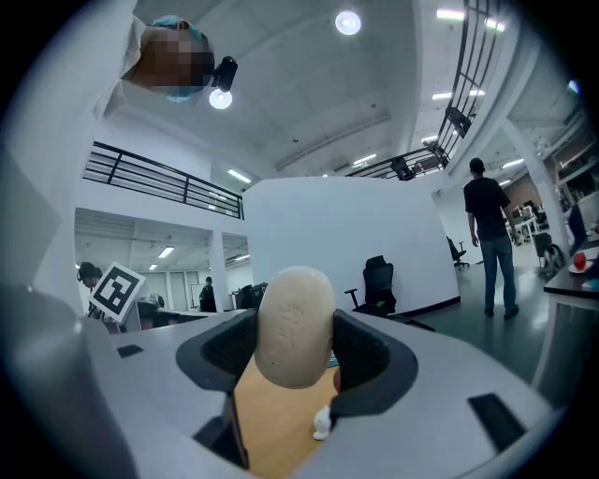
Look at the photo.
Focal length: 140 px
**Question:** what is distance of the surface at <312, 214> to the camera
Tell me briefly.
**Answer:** 2.57 m, roughly.

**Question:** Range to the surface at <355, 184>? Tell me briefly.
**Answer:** About 2.30 m from the camera.

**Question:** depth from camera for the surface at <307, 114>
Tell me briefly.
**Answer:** Its depth is about 3.75 m.

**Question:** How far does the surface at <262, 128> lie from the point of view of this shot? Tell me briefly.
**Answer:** Roughly 3.95 m from the viewpoint.

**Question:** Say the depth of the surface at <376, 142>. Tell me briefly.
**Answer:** Roughly 5.02 m from the viewpoint.

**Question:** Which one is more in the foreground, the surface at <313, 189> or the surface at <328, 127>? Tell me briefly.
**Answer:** The surface at <313, 189> sits closer.

